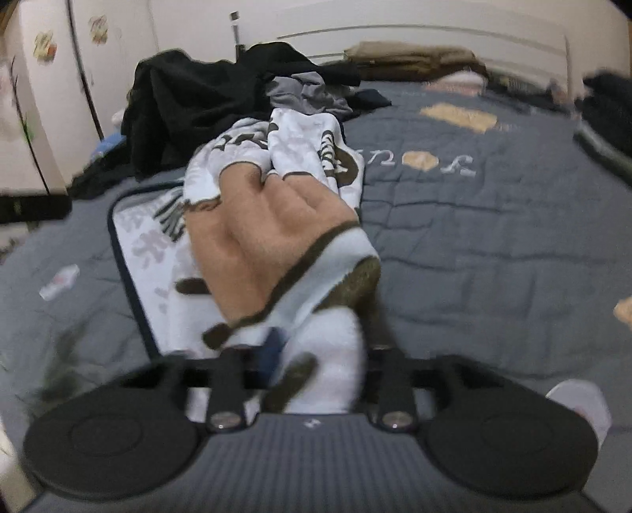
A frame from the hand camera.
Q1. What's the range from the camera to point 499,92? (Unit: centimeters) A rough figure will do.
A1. About 90 cm.

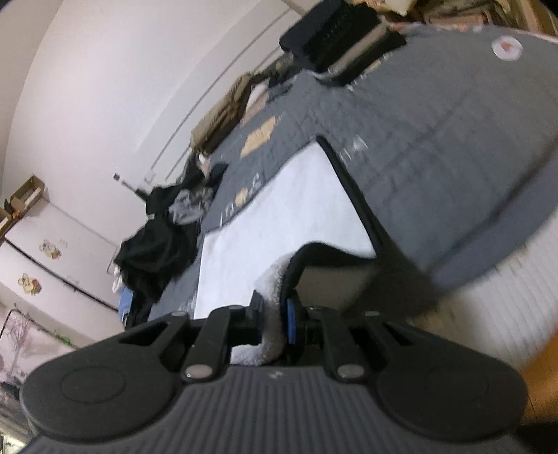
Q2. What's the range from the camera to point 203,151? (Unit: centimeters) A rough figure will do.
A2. About 166 cm.

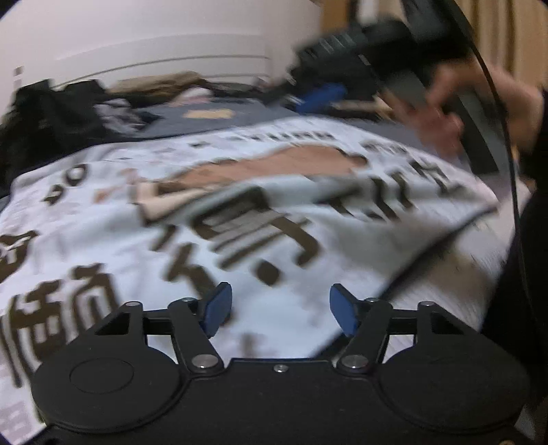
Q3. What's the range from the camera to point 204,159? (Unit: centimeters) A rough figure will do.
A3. About 44 cm.

